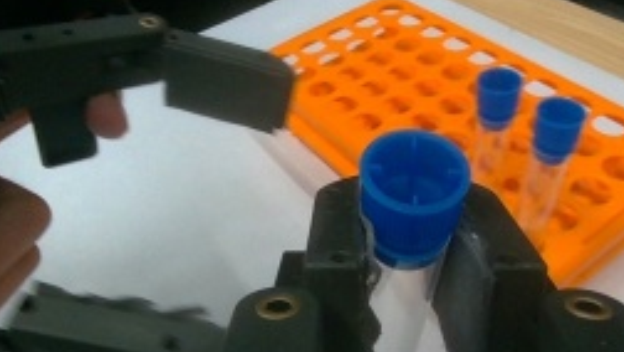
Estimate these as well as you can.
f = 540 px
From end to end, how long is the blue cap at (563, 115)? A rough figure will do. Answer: 0.02 meters
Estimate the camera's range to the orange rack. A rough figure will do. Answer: 0.33 meters
